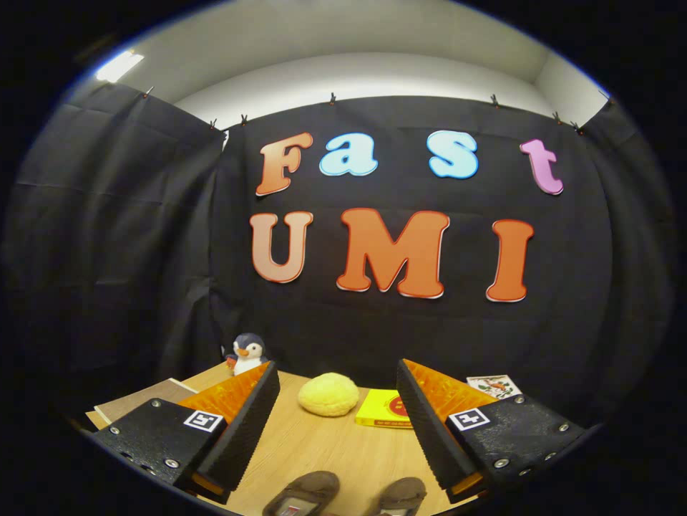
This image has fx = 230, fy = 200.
Input: Estimate the distance from the camera to the spot at (358, 312). [mm]
Output: 817
Input: What's the range from the camera to the yellow bun-shaped soft toy seen at (327, 394), in mm?
Output: 515
Input: is the camera less than 300 mm away from the printed card seen at (495, 385)
(yes/no)
Output: no
Input: Would you say the flat yellow box seen at (386, 408) sits under 730 mm away from the camera? (yes/no)
Output: yes
Input: Please compare the penguin plush seen at (248, 353) and the spot at (257, 266) and say which is nearer to the camera.
Output: penguin plush seen at (248, 353)
